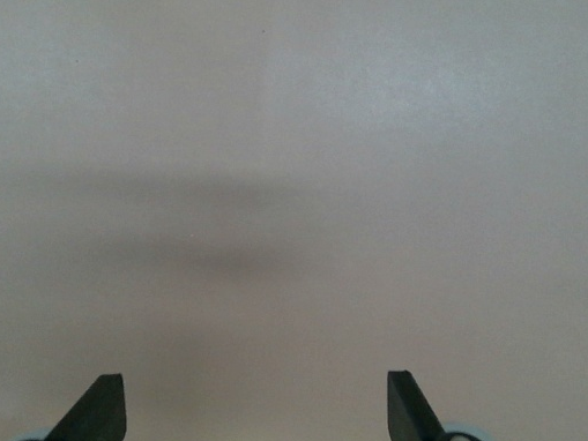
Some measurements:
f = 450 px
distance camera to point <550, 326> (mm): 590
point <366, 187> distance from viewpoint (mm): 572
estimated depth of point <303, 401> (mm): 635
